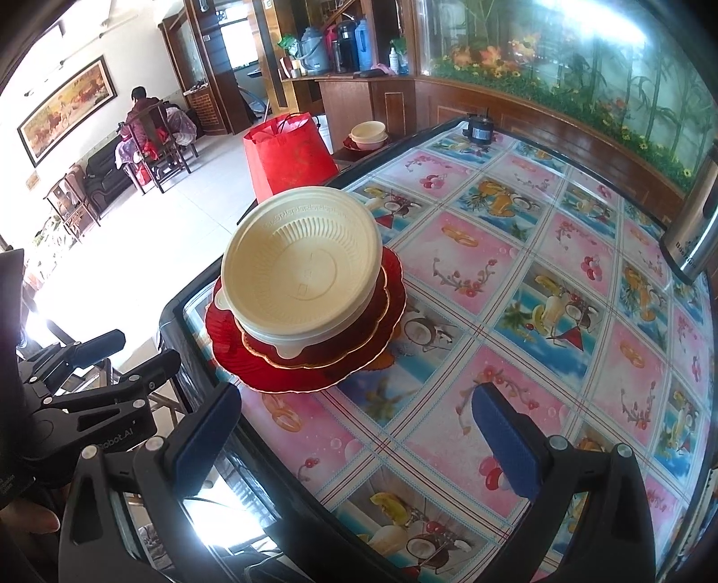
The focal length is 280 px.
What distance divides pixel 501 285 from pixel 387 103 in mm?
1396

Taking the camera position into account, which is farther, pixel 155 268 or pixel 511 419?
pixel 155 268

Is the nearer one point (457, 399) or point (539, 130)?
point (457, 399)

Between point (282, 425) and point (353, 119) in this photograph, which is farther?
point (353, 119)

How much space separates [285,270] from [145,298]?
1.705 m

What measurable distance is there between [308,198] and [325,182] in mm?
213

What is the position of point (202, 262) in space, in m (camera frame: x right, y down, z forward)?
(-0.927, -0.248, 1.478)

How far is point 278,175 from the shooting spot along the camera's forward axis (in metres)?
0.636

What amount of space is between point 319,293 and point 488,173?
15.26 inches

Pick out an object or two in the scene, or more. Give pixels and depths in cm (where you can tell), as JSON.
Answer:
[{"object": "bowls", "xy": [301, 265], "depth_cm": 26.5}, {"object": "steel kettle", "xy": [698, 224]}, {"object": "plates", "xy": [287, 368], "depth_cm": 22.8}, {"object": "table", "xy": [516, 251], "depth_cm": 30.8}]

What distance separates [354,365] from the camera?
212 mm

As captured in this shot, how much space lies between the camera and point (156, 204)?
2104 millimetres

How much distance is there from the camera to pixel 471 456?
193mm

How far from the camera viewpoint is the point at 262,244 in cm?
25.6

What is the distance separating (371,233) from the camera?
0.717 feet

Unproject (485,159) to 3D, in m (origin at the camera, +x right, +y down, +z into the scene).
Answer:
(0.253, -0.282, 0.445)

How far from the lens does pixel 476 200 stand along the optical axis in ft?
1.227

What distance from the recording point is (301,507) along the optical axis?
0.180 metres
